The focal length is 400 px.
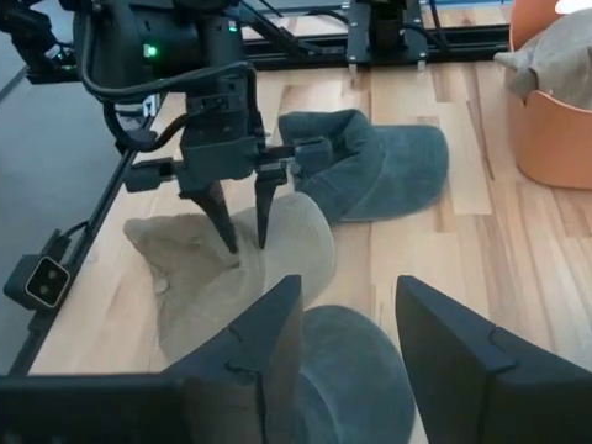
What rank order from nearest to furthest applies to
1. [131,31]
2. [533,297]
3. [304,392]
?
[131,31] < [304,392] < [533,297]

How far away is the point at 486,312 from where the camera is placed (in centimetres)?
36.9

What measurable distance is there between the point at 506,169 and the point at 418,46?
0.858 feet

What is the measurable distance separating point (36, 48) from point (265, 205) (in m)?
0.596

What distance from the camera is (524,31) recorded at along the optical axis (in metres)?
0.520

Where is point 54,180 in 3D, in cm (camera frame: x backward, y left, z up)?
(-191.3, 111.5, 19.2)

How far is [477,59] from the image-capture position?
61.7 centimetres

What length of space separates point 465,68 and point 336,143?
0.289 meters

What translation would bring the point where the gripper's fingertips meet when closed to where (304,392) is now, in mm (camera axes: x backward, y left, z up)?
(-200, 9, -112)

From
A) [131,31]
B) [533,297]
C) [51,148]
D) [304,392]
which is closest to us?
[131,31]

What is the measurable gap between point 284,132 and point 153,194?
0.613 feet

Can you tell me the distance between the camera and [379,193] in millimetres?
439

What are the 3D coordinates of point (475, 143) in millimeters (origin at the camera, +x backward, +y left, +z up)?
(-506, -232, 101)

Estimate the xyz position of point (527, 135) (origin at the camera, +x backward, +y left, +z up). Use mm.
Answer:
(-413, -246, 92)

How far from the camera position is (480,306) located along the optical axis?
37.4 centimetres

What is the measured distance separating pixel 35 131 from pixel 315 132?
2238mm

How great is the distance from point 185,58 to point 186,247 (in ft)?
0.646

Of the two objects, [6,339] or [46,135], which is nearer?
[6,339]

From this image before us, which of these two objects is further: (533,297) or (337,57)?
(337,57)

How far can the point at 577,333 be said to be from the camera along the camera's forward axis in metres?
0.344

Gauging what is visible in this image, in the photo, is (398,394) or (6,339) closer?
(398,394)

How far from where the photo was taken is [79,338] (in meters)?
0.414

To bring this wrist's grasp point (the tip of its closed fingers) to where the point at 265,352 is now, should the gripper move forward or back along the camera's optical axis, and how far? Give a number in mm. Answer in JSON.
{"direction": "back", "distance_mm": 44}

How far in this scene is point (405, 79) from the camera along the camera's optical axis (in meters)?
0.612

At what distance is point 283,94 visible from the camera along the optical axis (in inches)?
24.76

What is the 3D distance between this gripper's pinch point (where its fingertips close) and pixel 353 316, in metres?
0.254

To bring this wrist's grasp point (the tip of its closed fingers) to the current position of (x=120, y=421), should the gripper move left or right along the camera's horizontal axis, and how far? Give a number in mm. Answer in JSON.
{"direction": "left", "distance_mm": 32}
